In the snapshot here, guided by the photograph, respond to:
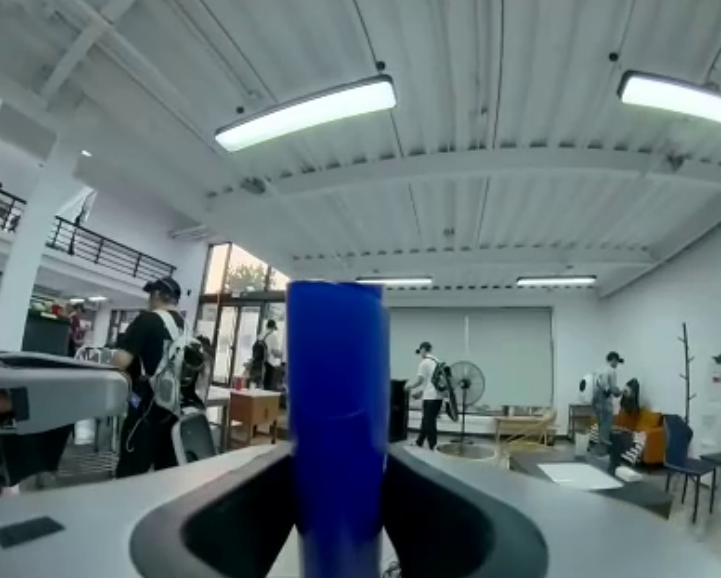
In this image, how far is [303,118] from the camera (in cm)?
150.9

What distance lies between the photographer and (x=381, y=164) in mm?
2279

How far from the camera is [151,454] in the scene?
1.141 m

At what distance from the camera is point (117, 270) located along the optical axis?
6.029 meters

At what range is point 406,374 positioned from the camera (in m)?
5.118

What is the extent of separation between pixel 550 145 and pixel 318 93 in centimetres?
179.3

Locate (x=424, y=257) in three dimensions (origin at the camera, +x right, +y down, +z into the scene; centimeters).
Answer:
(93.6, -46.6, 406.8)

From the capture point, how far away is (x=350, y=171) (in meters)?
2.347

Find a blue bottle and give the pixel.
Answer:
(337, 463)

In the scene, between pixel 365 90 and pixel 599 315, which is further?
pixel 599 315

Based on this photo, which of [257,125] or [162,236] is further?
[162,236]

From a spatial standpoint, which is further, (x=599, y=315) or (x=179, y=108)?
(x=599, y=315)

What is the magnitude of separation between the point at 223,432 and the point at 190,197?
260.2 cm

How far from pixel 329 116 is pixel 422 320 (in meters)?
4.246

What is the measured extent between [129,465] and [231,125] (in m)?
2.100

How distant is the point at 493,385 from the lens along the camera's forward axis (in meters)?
4.682

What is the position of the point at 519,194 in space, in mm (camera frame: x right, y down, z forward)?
(1572, -955, 2555)

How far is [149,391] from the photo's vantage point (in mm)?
1196
